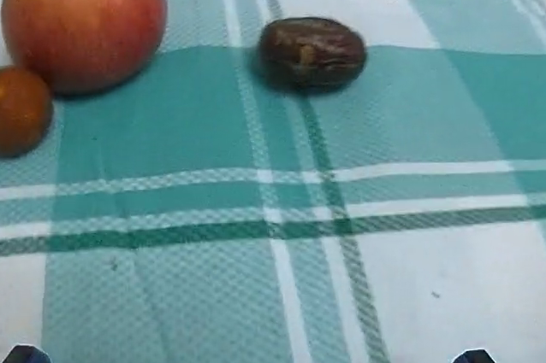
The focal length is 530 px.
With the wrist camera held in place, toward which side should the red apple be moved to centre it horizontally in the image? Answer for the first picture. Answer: right
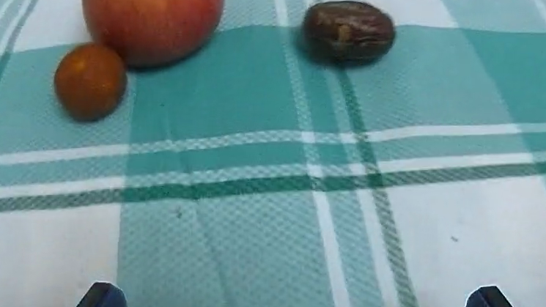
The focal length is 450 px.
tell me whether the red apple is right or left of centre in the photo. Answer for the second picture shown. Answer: left
